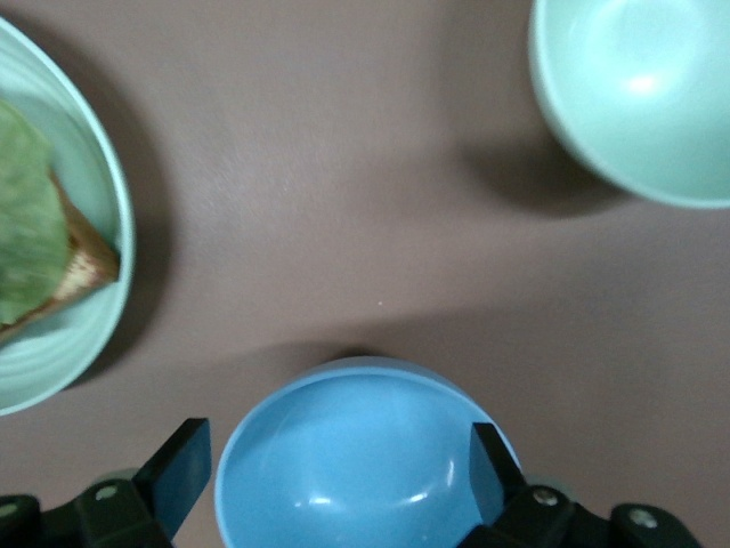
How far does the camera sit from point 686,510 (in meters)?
0.249

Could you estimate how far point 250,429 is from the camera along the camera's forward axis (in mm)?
189

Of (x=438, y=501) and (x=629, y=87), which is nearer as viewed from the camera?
(x=629, y=87)

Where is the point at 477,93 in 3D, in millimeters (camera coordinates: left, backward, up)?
(-51, -205, 87)

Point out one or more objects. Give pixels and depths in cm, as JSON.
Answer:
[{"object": "blue bowl", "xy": [363, 458], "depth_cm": 22.7}]

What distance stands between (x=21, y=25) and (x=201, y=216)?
11.4cm

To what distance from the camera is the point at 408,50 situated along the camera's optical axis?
202mm

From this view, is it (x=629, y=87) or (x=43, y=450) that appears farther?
(x=43, y=450)

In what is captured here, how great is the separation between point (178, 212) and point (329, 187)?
0.076m

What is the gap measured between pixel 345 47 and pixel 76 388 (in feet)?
0.748

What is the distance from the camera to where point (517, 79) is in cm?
20.4

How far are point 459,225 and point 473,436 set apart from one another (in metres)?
0.109

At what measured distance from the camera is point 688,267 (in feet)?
0.723

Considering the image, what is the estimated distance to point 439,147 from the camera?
21.1 centimetres

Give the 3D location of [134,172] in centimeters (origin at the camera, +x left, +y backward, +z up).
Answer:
(11.5, -21.6, 5.2)

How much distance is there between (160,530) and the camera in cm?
8.5

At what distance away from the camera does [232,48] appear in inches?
7.99
